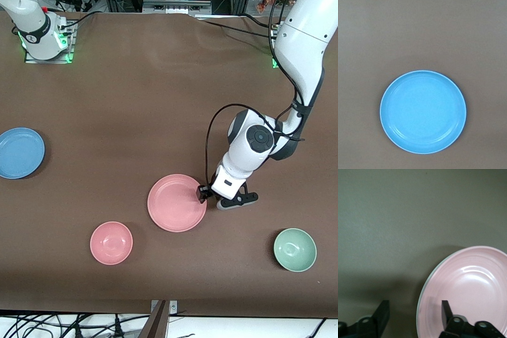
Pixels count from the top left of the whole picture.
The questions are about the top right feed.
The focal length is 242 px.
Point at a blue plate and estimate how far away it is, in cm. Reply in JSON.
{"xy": [423, 112], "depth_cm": 57.3}
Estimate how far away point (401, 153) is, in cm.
60.4
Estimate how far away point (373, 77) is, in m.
0.566
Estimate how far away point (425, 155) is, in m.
0.604
